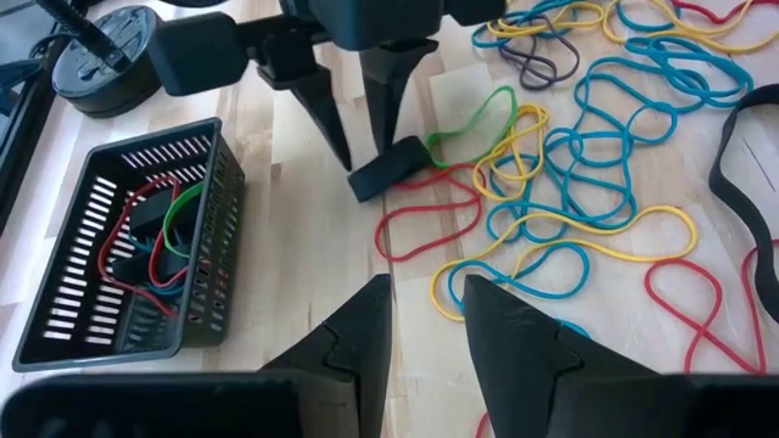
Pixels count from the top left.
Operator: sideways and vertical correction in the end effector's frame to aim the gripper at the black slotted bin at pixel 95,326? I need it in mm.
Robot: Left 208 mm; down 98 mm
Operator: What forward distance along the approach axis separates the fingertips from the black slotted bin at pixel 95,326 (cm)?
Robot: 12.2 cm
